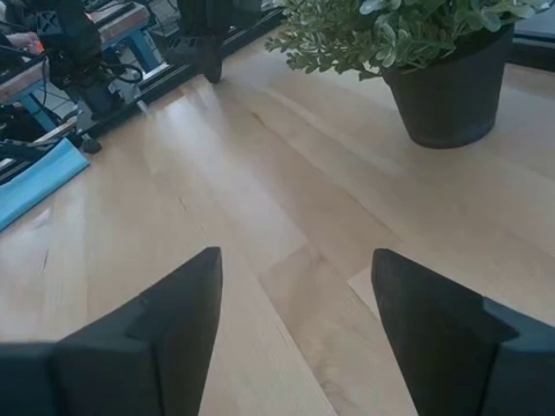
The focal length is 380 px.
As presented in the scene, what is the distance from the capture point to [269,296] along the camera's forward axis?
0.826ft

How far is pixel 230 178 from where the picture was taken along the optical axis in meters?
0.373

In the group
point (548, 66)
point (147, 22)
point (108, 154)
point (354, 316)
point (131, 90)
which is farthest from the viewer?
point (147, 22)

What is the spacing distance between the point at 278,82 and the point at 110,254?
0.992 feet

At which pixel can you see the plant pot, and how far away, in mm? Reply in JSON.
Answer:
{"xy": [449, 88], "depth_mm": 240}

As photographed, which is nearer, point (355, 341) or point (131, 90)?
point (355, 341)

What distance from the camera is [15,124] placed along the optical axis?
5.669 ft

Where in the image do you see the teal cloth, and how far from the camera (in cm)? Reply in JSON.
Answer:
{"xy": [5, 202], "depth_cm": 52.2}

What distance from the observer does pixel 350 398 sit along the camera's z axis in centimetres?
18.7

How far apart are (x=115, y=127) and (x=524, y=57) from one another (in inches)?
22.80

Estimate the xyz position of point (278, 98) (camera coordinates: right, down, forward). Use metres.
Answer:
(0.000, -0.136, 0.463)

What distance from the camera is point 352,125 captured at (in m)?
0.359

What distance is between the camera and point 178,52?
0.483 metres

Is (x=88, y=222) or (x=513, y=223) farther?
(x=88, y=222)

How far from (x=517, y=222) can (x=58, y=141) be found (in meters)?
0.656

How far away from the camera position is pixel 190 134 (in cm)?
48.9

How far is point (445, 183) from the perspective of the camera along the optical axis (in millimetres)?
264

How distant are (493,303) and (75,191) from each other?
1.764 feet

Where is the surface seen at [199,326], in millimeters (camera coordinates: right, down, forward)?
(-17, 26, 80)
